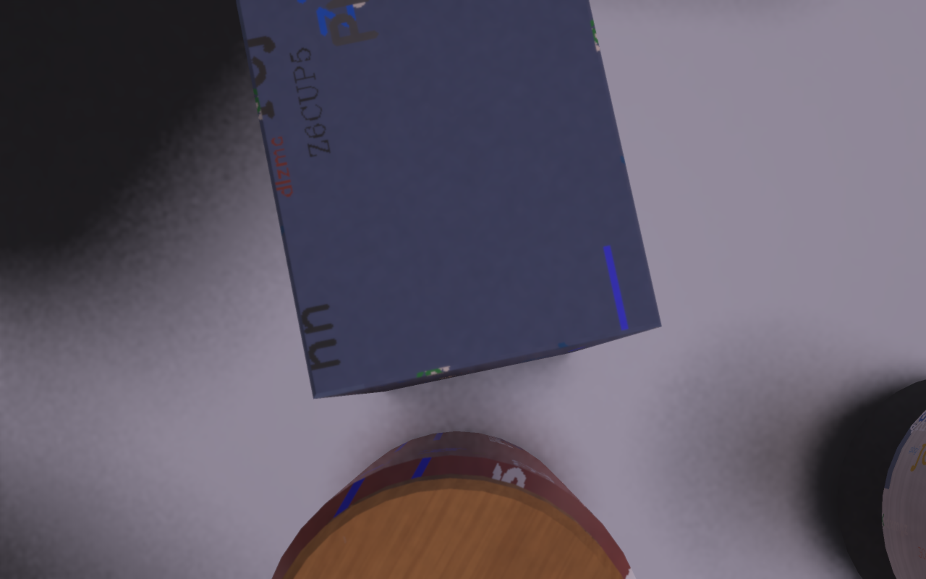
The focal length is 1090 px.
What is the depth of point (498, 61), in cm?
20.4
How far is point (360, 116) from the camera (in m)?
0.203
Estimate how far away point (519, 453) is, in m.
0.313
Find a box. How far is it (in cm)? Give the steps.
Position in the image: (445, 185)
Edges: (275, 202), (618, 135)
Span in pixels = sqrt((618 - 275)^2 + (202 - 135)^2) = 349 px
True span: about 6.5 cm
Distance = focal length * true span / span in pixels = 1090 * 6.5 / 349 = 20.3 cm
